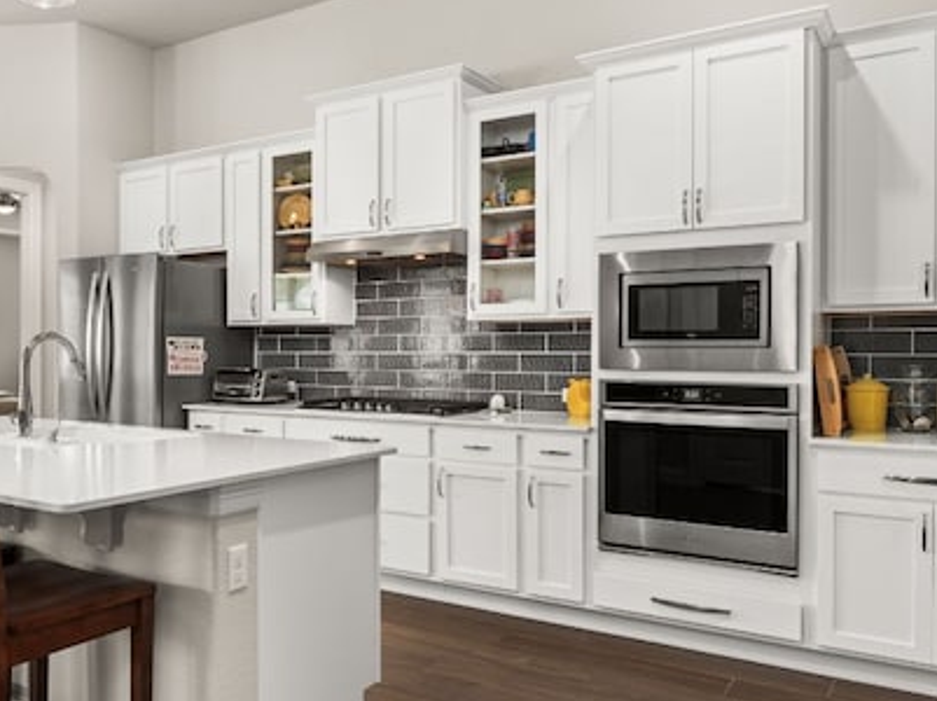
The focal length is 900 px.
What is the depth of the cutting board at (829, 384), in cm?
339.3
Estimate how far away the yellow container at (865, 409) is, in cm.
351.6
